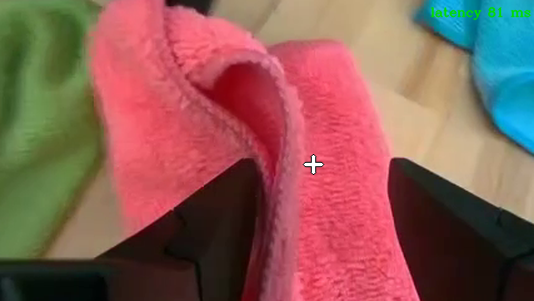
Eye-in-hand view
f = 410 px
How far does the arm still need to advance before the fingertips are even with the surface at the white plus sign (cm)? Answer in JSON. {"answer_cm": 3.0}
